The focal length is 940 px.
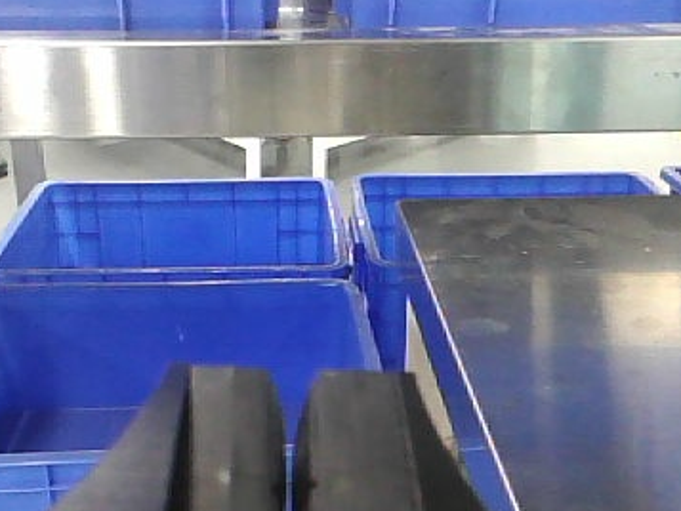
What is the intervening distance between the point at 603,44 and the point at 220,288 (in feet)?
1.92

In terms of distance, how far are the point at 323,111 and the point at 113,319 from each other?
21.56 inches

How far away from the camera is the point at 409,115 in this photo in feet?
1.88

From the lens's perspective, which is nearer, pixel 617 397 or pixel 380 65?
pixel 617 397

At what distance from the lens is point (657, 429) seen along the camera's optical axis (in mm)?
385

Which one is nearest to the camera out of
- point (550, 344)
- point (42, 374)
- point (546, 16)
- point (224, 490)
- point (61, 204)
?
point (224, 490)

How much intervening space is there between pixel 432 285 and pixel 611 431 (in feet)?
0.44

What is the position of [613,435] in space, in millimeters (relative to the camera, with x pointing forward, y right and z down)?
(379, 105, 70)

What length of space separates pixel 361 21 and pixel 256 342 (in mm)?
550

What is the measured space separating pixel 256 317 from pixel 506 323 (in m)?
0.64

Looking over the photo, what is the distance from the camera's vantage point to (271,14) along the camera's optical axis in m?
0.60

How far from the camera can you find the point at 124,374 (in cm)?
106.0

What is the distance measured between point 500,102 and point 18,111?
11.40 inches

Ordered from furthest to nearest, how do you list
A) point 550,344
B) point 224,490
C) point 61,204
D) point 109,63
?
point 61,204
point 109,63
point 550,344
point 224,490

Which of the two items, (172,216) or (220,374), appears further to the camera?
(172,216)

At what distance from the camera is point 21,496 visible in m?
0.75

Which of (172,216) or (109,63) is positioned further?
(172,216)

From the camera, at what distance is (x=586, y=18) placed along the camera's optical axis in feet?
2.07

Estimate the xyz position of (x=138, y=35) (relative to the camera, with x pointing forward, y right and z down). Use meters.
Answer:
(0.562, -0.123, -0.135)

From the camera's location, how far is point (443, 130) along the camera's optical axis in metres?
0.58

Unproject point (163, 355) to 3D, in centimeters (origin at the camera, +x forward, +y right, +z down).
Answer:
(106.6, -20.3, 11.5)

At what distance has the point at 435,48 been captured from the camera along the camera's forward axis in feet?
1.83

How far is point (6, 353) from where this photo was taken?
1015 millimetres
